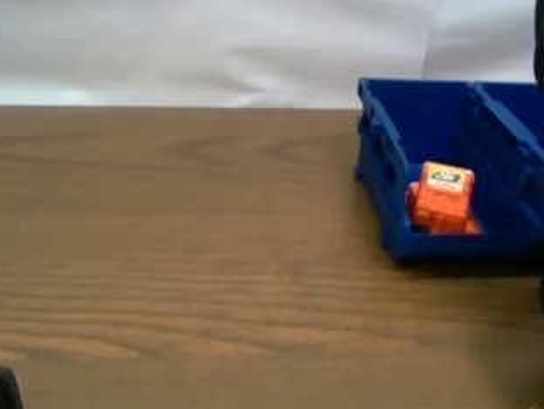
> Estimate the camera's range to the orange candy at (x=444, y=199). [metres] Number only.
0.389
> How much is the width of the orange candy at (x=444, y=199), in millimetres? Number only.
44
